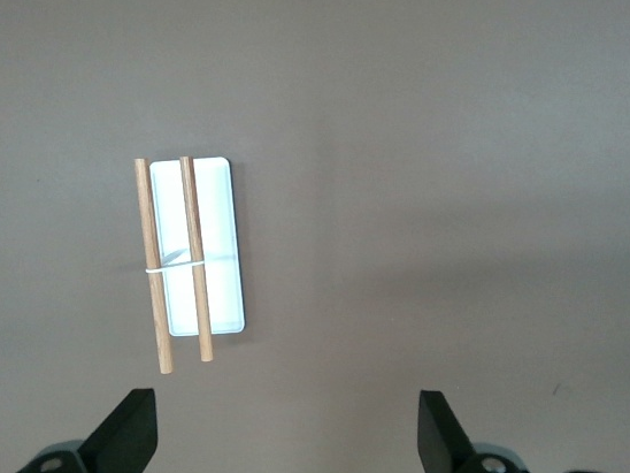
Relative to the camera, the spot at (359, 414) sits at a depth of 64.5 centimetres.
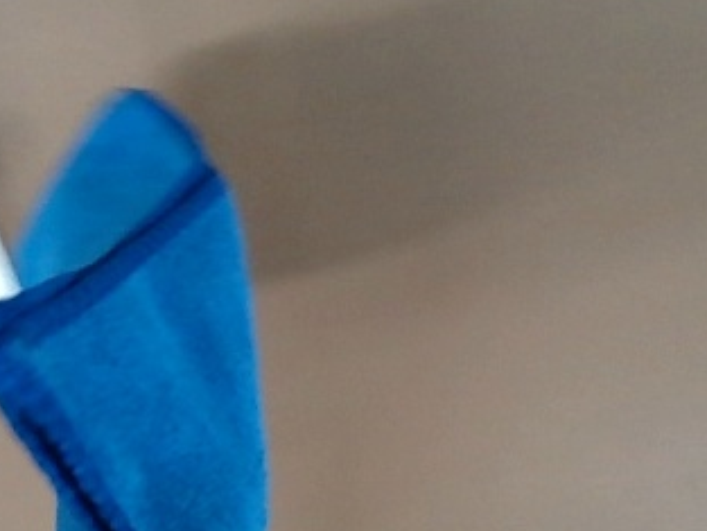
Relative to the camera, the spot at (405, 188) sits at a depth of 52.2 centimetres.
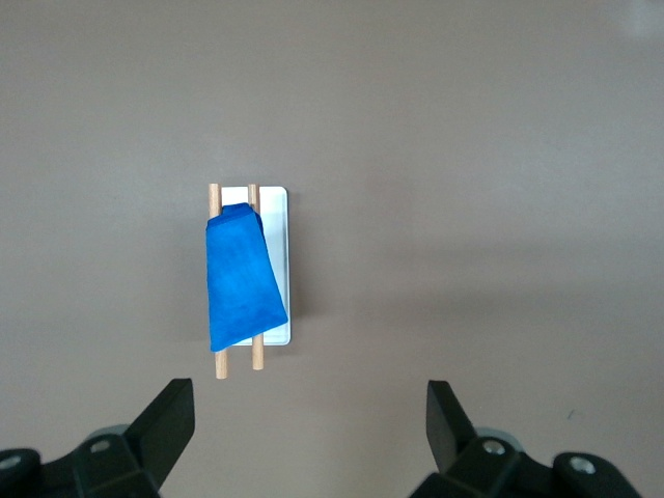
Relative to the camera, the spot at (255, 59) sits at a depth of 59.2 centimetres.
